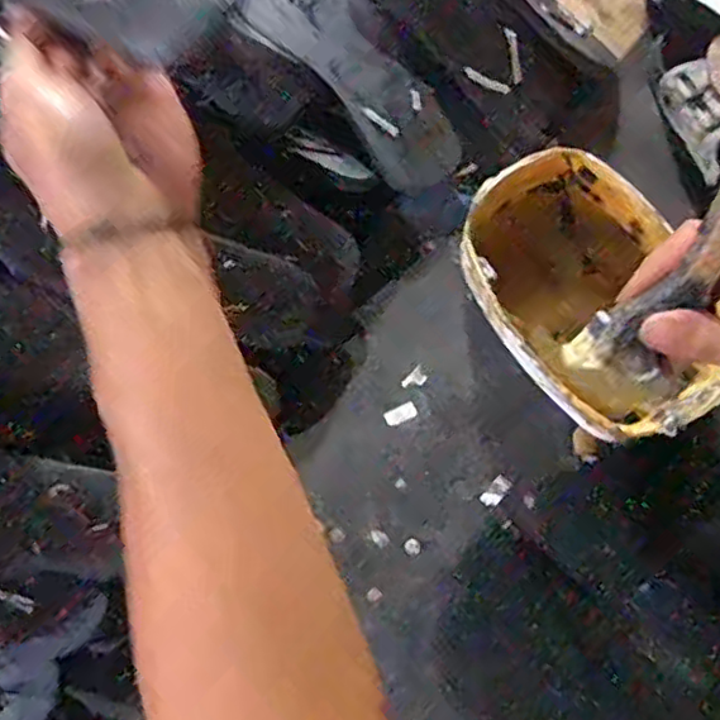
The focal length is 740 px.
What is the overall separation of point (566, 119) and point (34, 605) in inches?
20.22

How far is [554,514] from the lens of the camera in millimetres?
555

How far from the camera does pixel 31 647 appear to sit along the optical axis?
0.498m

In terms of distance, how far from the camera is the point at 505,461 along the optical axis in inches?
22.21

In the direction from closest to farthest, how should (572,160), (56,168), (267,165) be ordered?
(56,168), (572,160), (267,165)

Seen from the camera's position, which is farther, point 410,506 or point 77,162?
point 410,506

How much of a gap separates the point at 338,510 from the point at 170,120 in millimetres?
330

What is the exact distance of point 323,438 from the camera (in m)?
0.560

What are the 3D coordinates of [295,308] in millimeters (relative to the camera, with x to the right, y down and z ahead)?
(-48, -40, 558)

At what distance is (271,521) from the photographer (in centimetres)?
29.6

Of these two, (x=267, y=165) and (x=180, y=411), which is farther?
(x=267, y=165)

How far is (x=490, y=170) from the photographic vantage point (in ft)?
1.909

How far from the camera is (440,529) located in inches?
22.01

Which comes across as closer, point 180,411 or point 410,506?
point 180,411

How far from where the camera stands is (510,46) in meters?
0.556

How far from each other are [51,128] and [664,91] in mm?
470

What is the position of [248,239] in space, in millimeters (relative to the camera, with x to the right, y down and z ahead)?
(-82, -90, 545)

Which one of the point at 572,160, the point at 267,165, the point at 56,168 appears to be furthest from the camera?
the point at 267,165

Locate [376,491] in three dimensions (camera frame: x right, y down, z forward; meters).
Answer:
(0.013, 0.096, 0.561)

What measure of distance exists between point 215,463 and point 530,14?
445 mm

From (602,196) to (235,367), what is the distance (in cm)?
32.8

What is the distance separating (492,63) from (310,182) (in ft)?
0.570

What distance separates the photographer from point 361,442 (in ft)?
1.853
